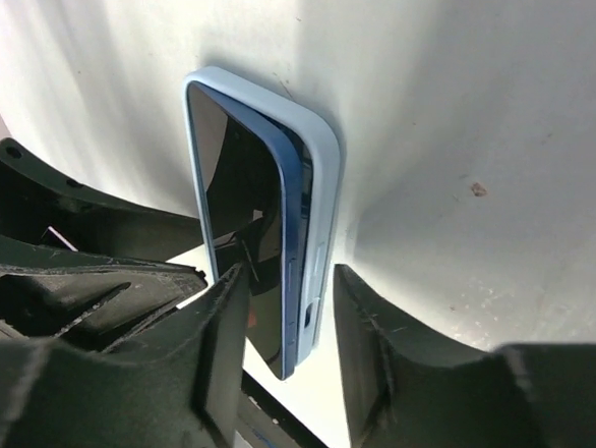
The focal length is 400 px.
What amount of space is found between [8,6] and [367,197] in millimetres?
313

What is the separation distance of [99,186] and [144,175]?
11.6 centimetres

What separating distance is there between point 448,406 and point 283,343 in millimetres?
143

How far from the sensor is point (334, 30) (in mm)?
112

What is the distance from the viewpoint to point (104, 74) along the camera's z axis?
231 millimetres

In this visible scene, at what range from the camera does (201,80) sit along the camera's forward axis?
14.6cm

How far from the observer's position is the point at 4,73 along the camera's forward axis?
38.5 cm

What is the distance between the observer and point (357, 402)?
0.091 meters

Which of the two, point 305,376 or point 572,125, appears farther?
point 305,376

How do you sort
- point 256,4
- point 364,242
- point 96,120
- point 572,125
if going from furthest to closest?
point 96,120 → point 364,242 → point 256,4 → point 572,125

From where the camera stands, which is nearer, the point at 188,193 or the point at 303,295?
the point at 303,295

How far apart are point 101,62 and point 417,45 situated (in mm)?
197

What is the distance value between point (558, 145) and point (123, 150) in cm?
25.5

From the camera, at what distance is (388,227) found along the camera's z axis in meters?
0.136

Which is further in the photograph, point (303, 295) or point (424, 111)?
point (303, 295)

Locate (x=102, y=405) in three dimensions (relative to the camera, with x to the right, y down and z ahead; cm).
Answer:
(-2.1, 2.0, 4.3)

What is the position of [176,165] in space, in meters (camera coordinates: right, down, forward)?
(-0.069, -0.033, 0.224)

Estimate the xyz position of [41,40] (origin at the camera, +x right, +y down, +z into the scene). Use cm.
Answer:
(-17.9, -12.8, 27.3)

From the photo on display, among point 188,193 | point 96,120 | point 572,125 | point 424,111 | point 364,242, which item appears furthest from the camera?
point 96,120

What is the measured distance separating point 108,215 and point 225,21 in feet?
0.434

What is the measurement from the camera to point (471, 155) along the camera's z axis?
0.103 metres

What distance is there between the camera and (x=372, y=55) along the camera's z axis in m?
0.108

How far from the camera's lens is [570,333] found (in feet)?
0.356
